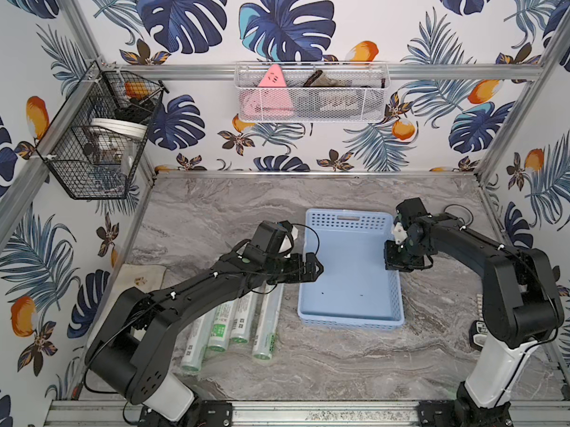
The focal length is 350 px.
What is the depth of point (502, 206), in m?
1.177
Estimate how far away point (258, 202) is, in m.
1.157
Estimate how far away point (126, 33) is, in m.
0.887
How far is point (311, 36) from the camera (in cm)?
89.5
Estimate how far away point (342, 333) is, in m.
0.886
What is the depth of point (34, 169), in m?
0.694
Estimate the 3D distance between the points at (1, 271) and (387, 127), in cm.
103.2
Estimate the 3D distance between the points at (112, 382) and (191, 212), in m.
0.731
